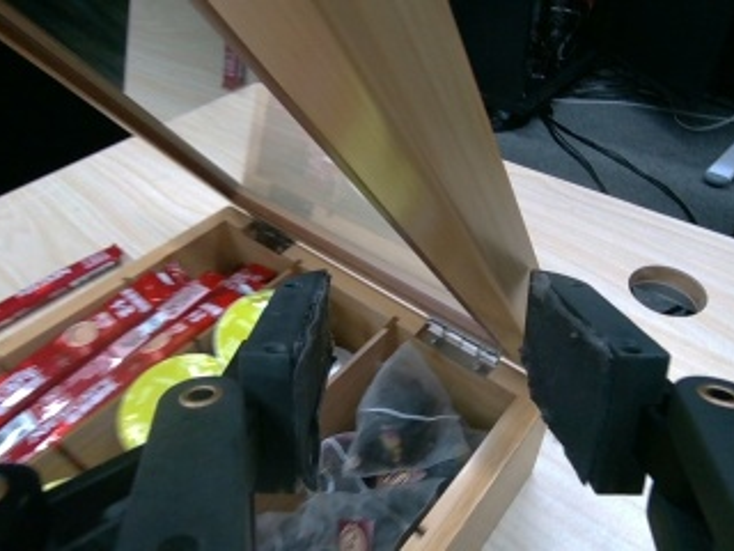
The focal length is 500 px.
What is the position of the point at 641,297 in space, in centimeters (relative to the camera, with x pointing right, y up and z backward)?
(19.2, -1.5, -34.1)

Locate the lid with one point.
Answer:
(393,138)

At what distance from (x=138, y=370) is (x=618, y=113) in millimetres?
2001

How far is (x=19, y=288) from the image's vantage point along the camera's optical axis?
40.2cm

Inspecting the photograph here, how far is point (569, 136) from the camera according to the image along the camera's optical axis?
172.0 centimetres

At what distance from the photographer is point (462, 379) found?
227 millimetres

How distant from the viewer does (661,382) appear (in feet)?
0.221

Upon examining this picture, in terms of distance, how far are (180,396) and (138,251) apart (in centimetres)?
39.1

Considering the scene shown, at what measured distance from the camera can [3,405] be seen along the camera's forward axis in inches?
9.28

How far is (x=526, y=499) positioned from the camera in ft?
0.811

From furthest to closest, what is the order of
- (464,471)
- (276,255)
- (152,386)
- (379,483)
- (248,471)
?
(276,255), (152,386), (379,483), (464,471), (248,471)

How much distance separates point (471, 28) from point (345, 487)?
66.85 inches

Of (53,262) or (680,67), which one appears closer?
(53,262)

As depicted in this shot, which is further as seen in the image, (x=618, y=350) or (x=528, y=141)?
(x=528, y=141)

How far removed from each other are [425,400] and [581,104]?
2000 millimetres

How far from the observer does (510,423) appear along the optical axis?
197 millimetres

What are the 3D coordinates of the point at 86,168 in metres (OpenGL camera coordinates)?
(-0.296, 0.113, -0.534)

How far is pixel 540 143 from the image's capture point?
5.600 ft
